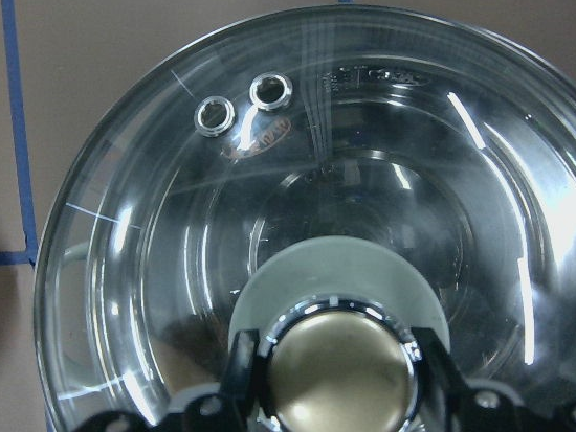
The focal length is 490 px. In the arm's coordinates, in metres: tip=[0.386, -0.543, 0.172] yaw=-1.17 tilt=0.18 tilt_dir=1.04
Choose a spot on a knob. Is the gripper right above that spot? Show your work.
Knob: pixel (338, 370)
Going straight down, the gripper lands at: (333, 356)
Error right in the picture ≈ 0.003 m
Error up in the picture ≈ 0.004 m
Picture right, in the arm's axes = (cos(yaw), sin(yaw)) = (cos(-1.17), sin(-1.17)) = (0.390, -0.921)
Picture up, in the arm's axes = (-sin(yaw), cos(yaw)) = (0.921, 0.390)
Move = error right * picture right + error up * picture up = 0.003 * (0.390, -0.921) + 0.004 * (0.921, 0.390) = (0.005, -0.001) m
Target = tip + move = (0.386, -0.543) + (0.005, -0.001) = (0.391, -0.544) m
Length of the move = sqrt(0.005^2 + (-0.001)^2) = 0.005 m
Lined up (within 0.02 m)? 0.005 < 0.02, so yes
